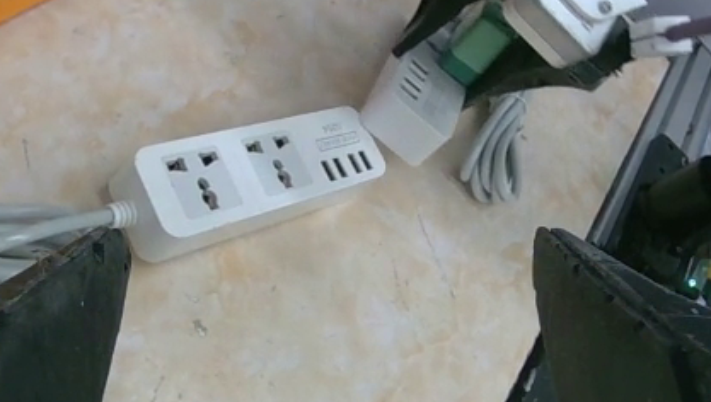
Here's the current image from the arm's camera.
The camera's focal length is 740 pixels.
The z-distance from the camera to the spot at (108, 242) is 14 centimeters.
The distance between the lens and the spot at (708, 278) is 63 centimeters.
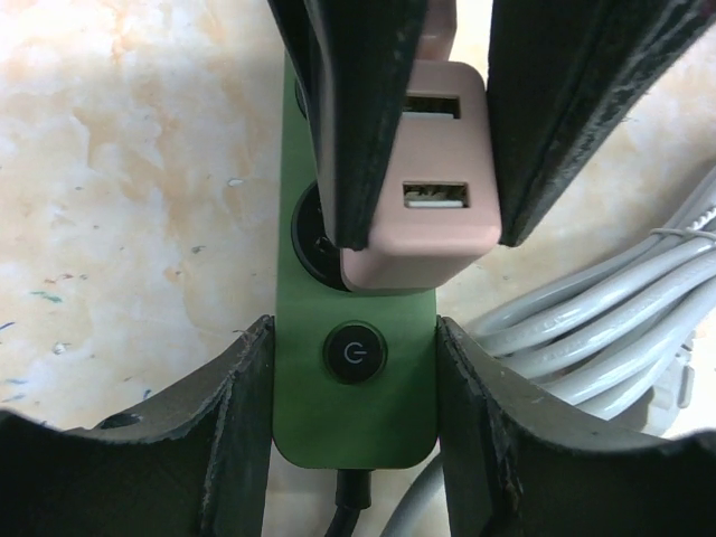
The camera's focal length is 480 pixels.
The z-distance from the camera to the spot at (713, 344) is 18 centimeters.
The distance between the lens and the spot at (536, 77) is 8 centimeters.
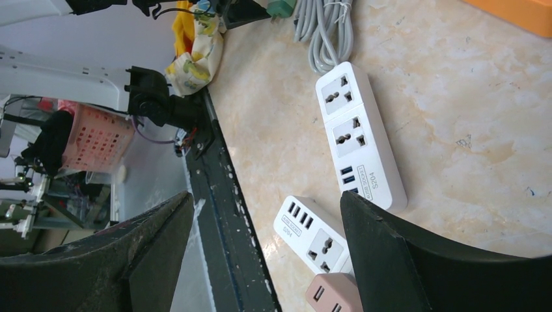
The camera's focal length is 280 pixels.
The z-distance from the camera to the spot at (500, 279) is 5 centimeters.
The distance between the lens and the spot at (191, 301) is 47 centimeters.
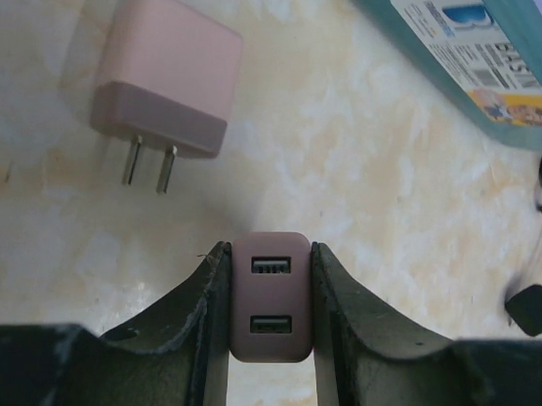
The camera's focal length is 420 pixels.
The z-distance from the camera to the spot at (347, 129) is 22 centimeters.
The distance between the lens and the spot at (115, 160) is 15 centimeters.
